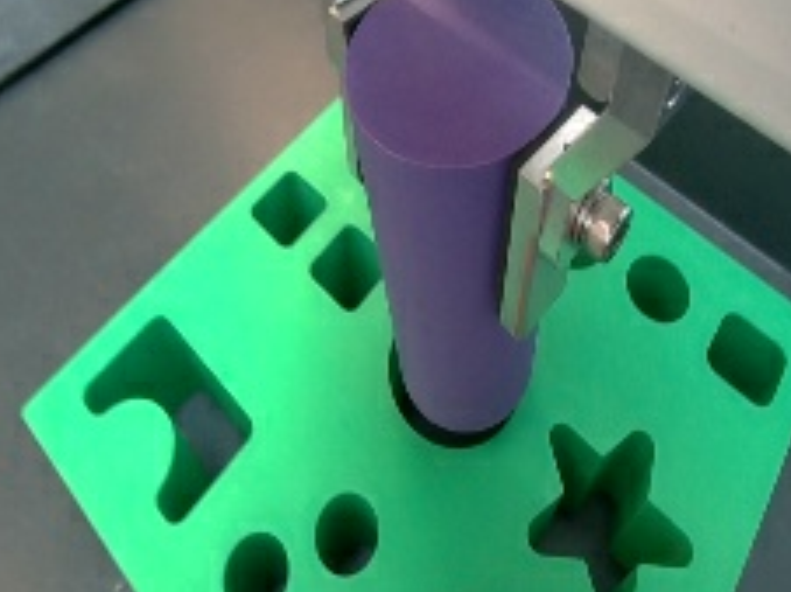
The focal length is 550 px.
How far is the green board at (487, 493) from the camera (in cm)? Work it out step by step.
True span ~ 24.8 cm
Edges: (91, 343), (733, 587)
Span in the image = sqrt((733 - 91)**2 + (587 - 343)**2) = 687 px
Distance from the camera = focal length * true span / span in the image = 550 * 24.8 / 687 = 19.9 cm
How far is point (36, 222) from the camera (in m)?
0.31
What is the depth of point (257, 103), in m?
0.35
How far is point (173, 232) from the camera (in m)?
0.30
